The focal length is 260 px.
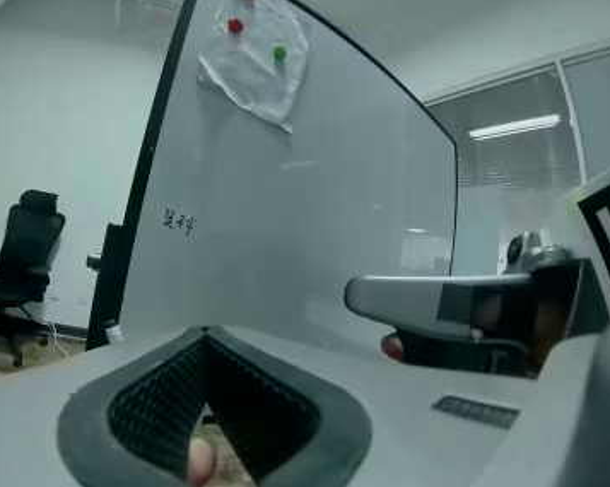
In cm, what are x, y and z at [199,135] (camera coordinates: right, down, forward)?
(-14.9, -16.0, 33.6)

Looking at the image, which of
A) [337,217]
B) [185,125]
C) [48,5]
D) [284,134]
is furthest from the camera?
[48,5]

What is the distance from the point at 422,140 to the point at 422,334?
86.7 centimetres

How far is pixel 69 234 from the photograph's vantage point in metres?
1.47

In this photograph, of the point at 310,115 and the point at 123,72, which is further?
the point at 123,72

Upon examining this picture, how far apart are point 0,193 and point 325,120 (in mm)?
2344

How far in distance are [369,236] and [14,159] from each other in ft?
7.89

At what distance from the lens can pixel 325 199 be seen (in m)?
0.53

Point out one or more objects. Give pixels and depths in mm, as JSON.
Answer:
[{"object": "board", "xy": [313, 209], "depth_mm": 513}]

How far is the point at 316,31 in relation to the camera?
1.619 feet

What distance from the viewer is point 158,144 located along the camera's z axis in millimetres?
295

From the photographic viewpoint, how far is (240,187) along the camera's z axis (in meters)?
0.40

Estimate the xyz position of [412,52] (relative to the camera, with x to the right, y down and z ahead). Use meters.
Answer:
(1.085, -1.610, 2.015)

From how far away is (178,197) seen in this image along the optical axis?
0.33 metres

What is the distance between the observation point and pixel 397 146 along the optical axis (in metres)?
0.73

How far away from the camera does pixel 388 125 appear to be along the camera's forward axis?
69.7cm

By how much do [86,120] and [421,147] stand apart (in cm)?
228.3

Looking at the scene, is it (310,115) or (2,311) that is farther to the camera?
(2,311)
